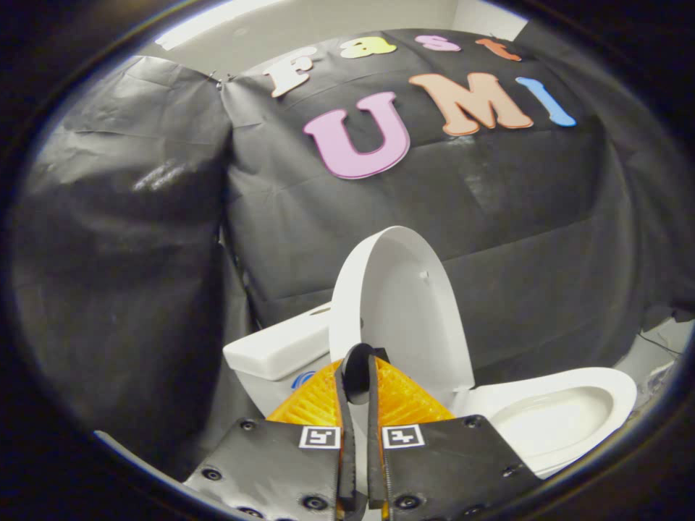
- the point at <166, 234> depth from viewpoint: 47 centimeters
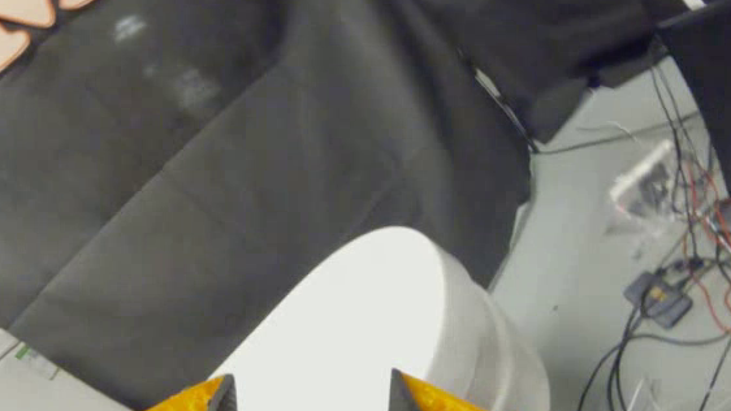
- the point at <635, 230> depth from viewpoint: 62 centimeters
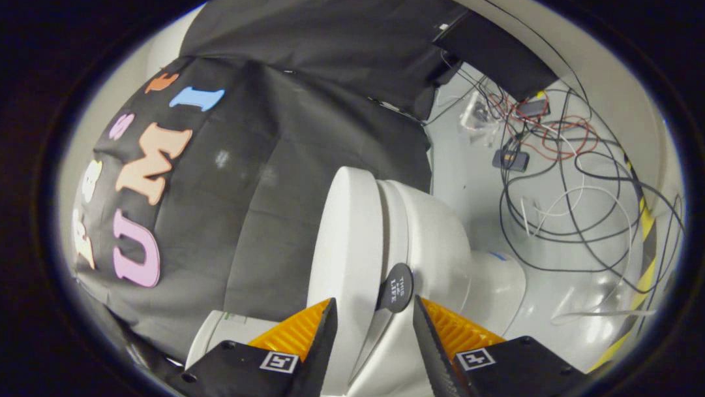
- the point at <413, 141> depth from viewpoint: 91 centimeters
